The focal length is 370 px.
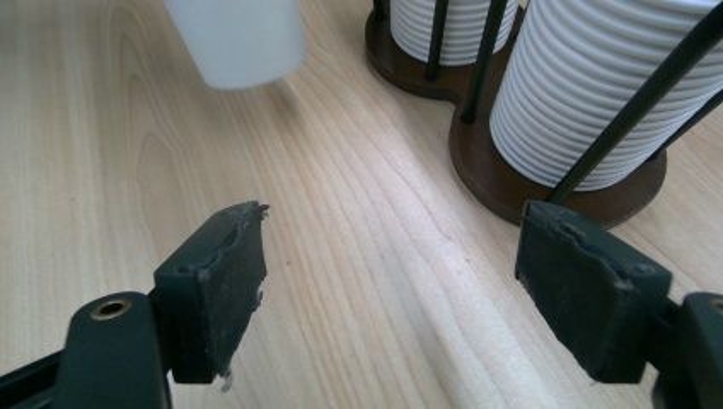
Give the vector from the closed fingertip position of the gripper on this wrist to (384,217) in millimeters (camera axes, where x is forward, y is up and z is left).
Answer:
(81, 0, -4)

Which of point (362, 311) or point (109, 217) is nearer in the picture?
point (362, 311)

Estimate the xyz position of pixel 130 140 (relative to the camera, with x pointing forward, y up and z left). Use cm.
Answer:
(23.1, 4.0, 14.5)

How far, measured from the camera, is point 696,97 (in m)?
0.129

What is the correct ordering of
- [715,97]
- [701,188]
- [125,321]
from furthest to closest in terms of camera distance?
[701,188] > [715,97] > [125,321]

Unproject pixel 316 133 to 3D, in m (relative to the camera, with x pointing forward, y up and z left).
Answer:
(0.223, 0.042, 0.027)

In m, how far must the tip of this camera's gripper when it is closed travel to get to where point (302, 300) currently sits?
0.083

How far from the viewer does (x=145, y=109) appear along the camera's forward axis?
0.243m

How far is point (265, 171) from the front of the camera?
21.3 centimetres

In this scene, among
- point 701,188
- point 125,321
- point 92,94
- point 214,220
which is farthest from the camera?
point 92,94

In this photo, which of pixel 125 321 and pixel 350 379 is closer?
pixel 125 321

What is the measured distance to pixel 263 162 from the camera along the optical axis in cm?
21.5

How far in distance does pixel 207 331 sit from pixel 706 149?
0.258 m

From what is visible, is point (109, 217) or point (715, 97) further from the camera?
point (109, 217)

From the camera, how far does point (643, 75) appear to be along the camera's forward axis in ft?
0.389

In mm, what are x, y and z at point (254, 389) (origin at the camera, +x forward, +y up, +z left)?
(159, -80, 46)

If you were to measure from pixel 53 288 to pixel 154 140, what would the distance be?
97 mm

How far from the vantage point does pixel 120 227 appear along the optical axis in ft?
0.663

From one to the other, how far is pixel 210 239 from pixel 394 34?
20.2 centimetres

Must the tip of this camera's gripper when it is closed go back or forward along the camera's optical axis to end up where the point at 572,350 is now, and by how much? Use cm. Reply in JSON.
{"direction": "back", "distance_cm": 3.5}

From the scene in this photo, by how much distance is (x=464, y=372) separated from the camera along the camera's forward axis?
157 millimetres

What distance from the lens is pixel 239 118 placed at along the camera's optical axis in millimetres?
233

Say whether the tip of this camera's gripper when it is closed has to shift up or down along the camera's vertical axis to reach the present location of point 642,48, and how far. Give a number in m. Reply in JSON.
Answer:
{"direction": "up", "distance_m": 0.054}

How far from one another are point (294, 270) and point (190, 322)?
0.387 feet

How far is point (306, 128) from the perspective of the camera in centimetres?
22.5

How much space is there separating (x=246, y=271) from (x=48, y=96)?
27.3 centimetres

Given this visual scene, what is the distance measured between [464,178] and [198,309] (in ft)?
0.514
